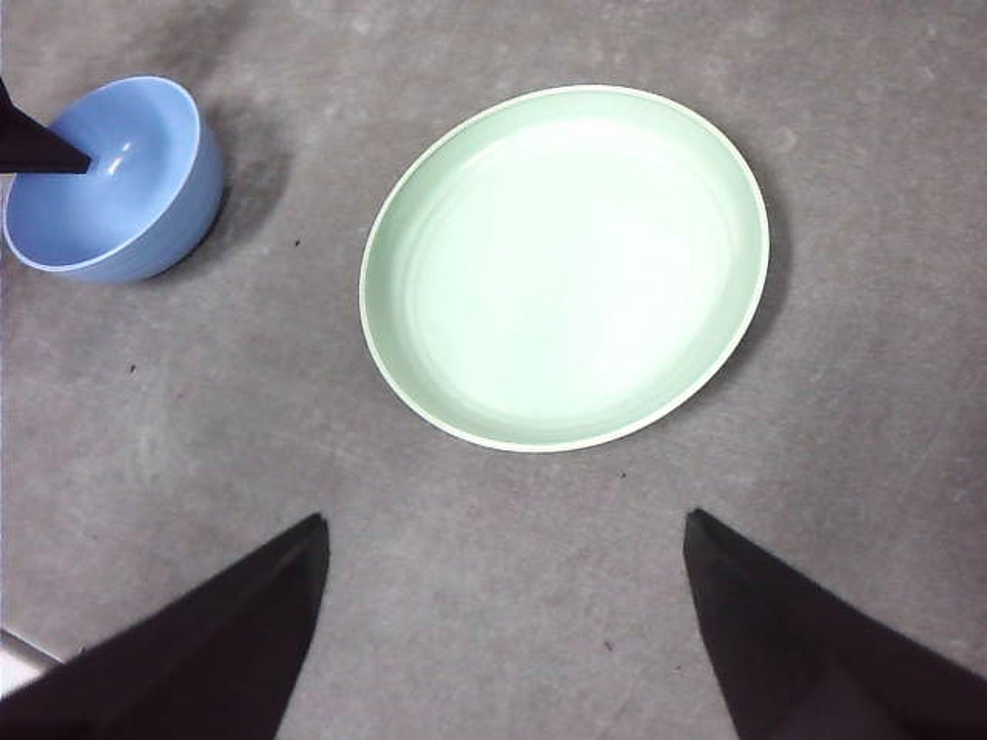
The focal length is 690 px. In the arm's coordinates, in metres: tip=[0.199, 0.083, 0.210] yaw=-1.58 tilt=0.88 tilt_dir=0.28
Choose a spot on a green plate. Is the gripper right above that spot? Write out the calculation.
Green plate: at (563, 270)
Where the gripper would land: (653, 638)
Offset right in the picture ~ -0.028 m
Offset up in the picture ~ 0.174 m
Picture right, in the arm's axes = (cos(yaw), sin(yaw)) = (cos(-1.58), sin(-1.58)) = (-0.009, -1.000)
Picture up, in the arm's axes = (-sin(yaw), cos(yaw)) = (1.000, -0.009)
Move = offset right * picture right + offset up * picture up = -0.028 * (-0.009, -1.000) + 0.174 * (1.000, -0.009) = (0.174, 0.026) m
New position = tip + move = (0.199, 0.083) + (0.174, 0.026) = (0.373, 0.109) m
Distance to move = sqrt(0.174**2 + 0.026**2) = 0.176 m
Lined up (within 0.02 m)? 0.176 >= 0.02, so no
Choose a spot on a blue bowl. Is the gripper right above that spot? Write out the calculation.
Blue bowl: at (117, 222)
Where the gripper would land: (653, 638)
Offset right in the picture ~ -0.312 m
Offset up in the picture ~ 0.251 m
Picture right, in the arm's axes = (cos(yaw), sin(yaw)) = (cos(-1.58), sin(-1.58)) = (-0.009, -1.000)
Picture up, in the arm's axes = (-sin(yaw), cos(yaw)) = (1.000, -0.009)
Move = offset right * picture right + offset up * picture up = -0.312 * (-0.009, -1.000) + 0.251 * (1.000, -0.009) = (0.254, 0.310) m
New position = tip + move = (0.199, 0.083) + (0.254, 0.310) = (0.453, 0.393) m
Distance to move = sqrt(0.254**2 + 0.310**2) = 0.401 m
Lined up (within 0.02 m)? 0.401 >= 0.02, so no
